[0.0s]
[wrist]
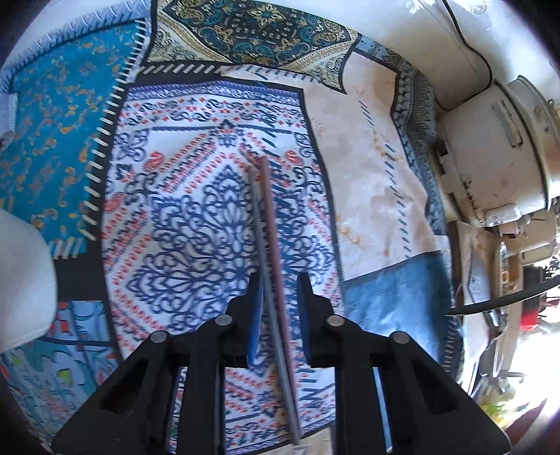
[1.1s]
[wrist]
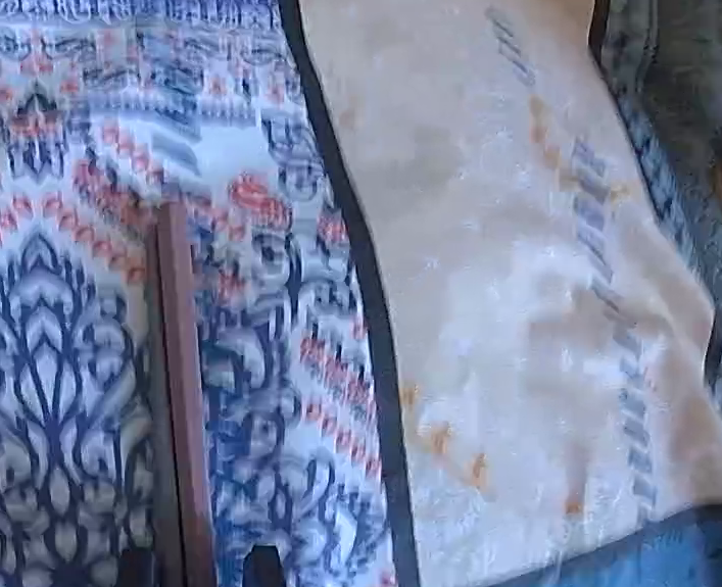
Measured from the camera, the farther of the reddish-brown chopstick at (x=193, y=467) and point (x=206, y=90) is point (x=206, y=90).
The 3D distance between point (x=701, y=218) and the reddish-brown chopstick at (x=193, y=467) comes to 27.7 centimeters.
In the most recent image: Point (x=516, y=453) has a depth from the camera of 17.0 centimeters.
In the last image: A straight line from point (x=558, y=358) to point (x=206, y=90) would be 12.9 centimeters long.
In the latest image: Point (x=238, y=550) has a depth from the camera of 12.4 centimeters.
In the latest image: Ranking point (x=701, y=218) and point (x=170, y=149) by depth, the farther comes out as point (x=701, y=218).
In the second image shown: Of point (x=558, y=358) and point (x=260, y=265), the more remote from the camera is point (x=558, y=358).
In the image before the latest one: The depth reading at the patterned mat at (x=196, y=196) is 13.4 centimeters.
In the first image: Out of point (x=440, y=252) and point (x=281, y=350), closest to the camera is point (x=281, y=350).
